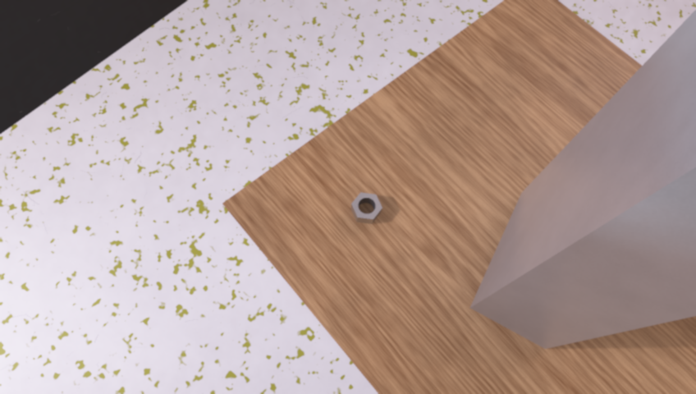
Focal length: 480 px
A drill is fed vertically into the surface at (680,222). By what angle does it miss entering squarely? about 90 deg
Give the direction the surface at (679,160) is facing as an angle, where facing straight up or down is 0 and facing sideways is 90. about 90 deg
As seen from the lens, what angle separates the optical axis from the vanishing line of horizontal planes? about 67 deg
